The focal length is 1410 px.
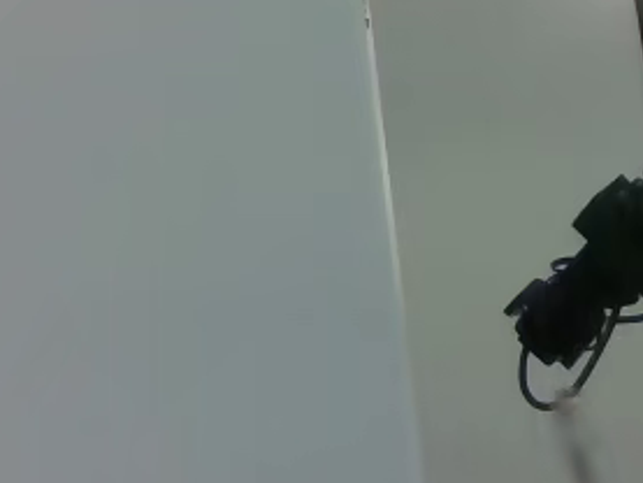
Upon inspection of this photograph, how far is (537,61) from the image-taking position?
2139 millimetres

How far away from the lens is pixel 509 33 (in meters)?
2.155

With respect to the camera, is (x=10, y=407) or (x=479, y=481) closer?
(x=10, y=407)

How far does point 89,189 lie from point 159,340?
111 millimetres

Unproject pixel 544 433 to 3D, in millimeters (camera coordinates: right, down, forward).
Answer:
(310, 267, 1958)

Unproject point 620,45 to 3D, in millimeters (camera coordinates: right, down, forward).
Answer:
(457, -300, 2145)

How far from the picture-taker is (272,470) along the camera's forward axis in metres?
0.844

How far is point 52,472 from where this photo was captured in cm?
84.7

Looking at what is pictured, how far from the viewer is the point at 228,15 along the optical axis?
945 millimetres

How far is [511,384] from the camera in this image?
1.982m

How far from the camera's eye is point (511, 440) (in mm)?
1955

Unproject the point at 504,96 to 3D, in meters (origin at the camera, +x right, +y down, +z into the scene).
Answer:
(0.277, -0.219, 2.122)

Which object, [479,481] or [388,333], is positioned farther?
[479,481]

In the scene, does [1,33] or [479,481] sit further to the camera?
[479,481]

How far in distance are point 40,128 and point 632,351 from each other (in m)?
1.260

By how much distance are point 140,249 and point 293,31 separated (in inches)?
7.11

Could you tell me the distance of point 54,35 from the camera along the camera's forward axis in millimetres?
940

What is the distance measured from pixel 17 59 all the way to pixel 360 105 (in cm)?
22.7

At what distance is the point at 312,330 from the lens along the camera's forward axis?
34.41 inches

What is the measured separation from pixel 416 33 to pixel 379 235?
130.5cm

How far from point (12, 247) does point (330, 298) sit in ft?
0.662
